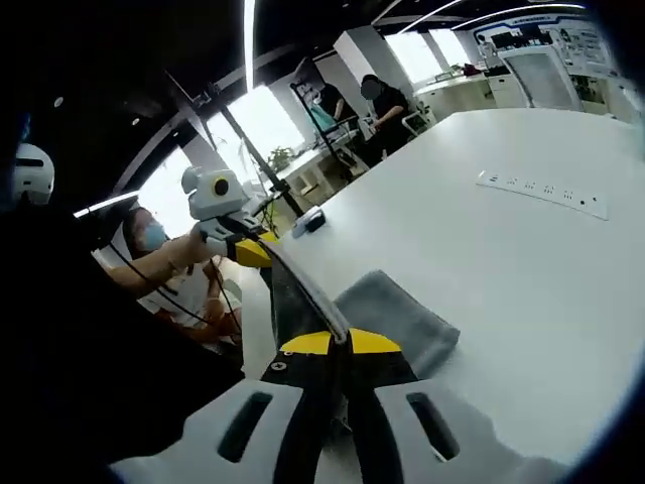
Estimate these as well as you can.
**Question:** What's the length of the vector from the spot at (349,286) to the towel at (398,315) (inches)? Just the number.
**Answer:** 4.6

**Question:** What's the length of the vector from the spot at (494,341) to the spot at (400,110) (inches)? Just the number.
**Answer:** 85.3

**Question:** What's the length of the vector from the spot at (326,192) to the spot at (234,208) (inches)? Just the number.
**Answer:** 118.2

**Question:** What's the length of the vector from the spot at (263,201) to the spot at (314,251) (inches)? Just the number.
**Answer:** 14.5

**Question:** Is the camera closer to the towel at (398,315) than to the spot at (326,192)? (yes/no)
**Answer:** yes

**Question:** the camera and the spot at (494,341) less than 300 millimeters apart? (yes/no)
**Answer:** yes

